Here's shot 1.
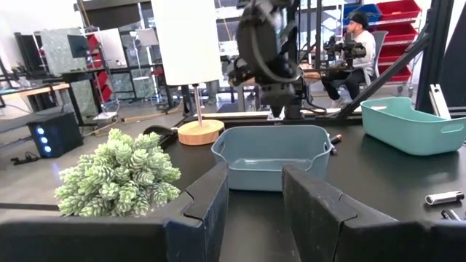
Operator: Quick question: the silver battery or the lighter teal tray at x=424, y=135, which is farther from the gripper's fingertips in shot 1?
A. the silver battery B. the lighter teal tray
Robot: B
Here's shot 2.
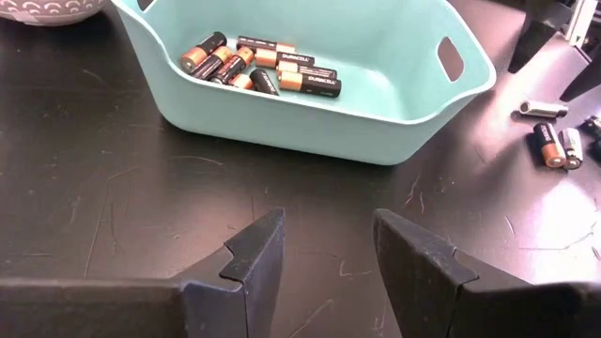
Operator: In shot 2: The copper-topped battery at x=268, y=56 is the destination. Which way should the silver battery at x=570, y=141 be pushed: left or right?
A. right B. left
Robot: B
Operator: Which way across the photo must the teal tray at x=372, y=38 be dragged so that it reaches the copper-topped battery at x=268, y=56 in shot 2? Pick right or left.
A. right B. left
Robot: B
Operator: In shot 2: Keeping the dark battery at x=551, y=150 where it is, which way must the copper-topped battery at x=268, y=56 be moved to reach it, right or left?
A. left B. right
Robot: B
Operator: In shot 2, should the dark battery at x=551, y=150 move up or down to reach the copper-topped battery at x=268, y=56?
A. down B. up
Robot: B
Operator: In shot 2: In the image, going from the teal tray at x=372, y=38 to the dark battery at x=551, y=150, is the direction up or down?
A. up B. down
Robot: B
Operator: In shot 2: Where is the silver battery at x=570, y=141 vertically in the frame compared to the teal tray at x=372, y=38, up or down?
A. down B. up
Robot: A
